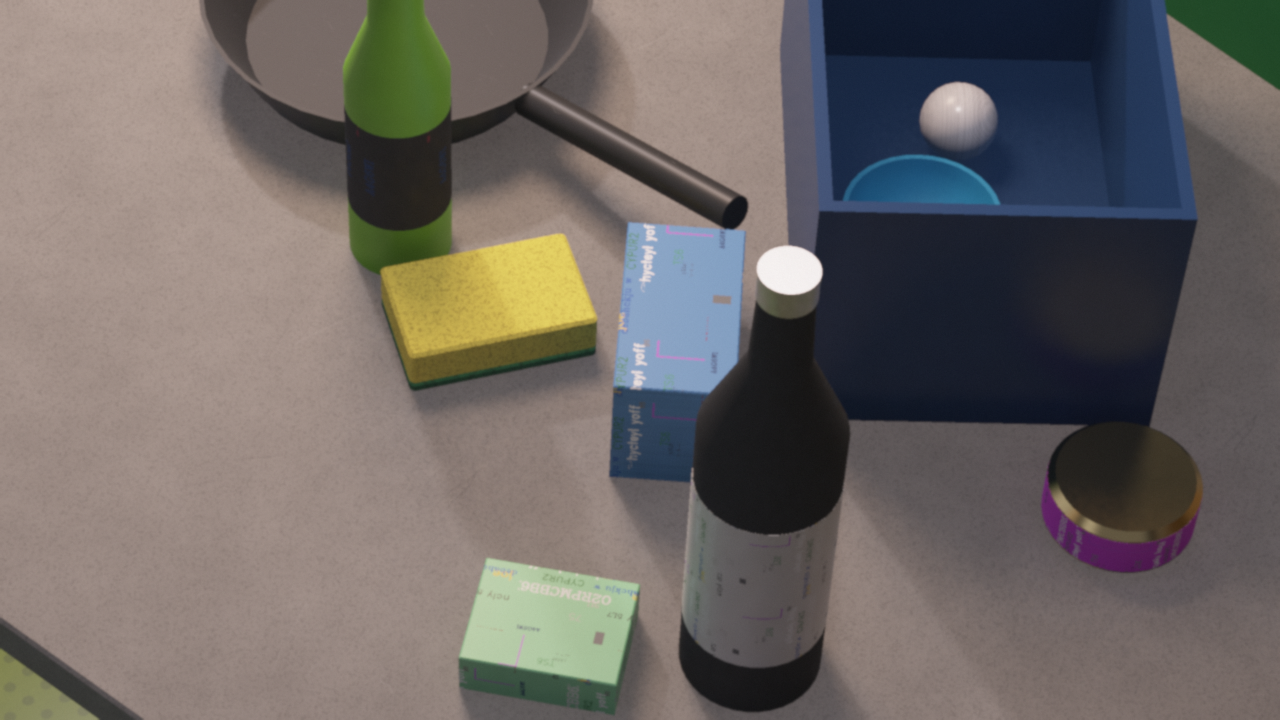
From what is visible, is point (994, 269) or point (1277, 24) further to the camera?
point (1277, 24)

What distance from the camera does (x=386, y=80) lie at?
1.880 metres

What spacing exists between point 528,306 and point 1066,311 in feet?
0.996

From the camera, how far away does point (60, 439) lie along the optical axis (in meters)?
1.903

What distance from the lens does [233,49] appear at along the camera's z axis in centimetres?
207.9

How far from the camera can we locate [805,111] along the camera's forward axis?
1.912 m

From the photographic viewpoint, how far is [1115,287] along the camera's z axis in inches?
72.85

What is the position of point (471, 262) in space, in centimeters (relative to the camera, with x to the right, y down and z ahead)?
(-9.6, -5.6, 196.0)

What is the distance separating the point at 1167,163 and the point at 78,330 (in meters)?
0.619

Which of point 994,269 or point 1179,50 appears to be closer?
point 994,269

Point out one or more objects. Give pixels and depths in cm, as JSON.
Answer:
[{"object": "bottle", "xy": [765, 505], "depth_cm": 166.9}, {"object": "box", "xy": [549, 636], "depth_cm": 179.2}]

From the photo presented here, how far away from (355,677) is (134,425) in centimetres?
21.4

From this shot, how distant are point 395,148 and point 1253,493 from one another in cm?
51.4

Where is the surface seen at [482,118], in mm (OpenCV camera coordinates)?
(-93, -143, 2035)

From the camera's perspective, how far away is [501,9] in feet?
7.014

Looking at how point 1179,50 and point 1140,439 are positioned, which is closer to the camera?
point 1140,439

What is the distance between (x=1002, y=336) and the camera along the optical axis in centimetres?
188.0

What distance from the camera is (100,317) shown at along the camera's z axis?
1963mm
